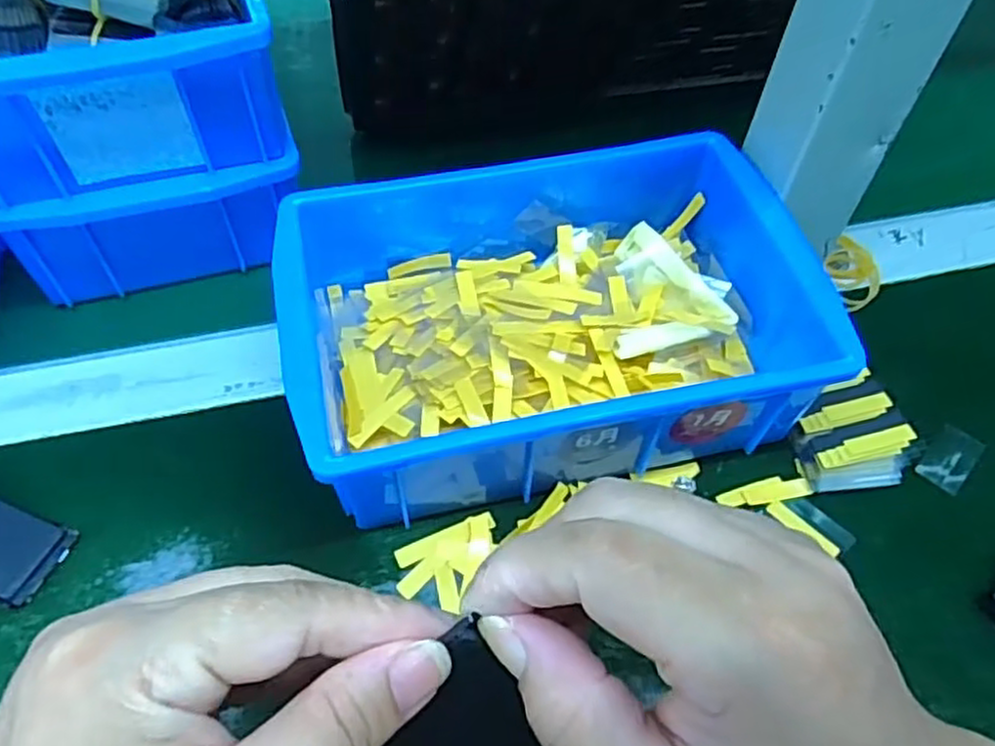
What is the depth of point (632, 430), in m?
0.267
